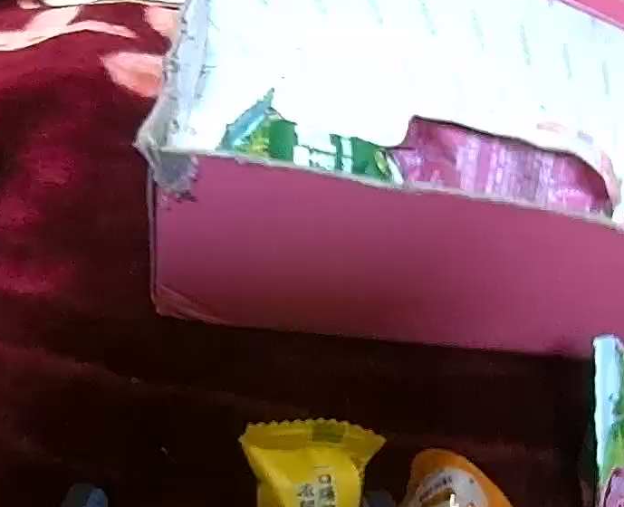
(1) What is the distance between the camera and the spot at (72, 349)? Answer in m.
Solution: 0.120 metres
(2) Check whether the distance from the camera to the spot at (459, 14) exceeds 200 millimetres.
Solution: Yes
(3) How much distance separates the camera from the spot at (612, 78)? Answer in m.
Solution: 0.264 metres
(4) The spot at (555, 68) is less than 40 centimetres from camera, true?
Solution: Yes
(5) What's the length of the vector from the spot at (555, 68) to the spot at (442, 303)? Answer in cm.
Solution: 19.8 centimetres
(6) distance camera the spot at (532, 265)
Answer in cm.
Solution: 12.3 centimetres
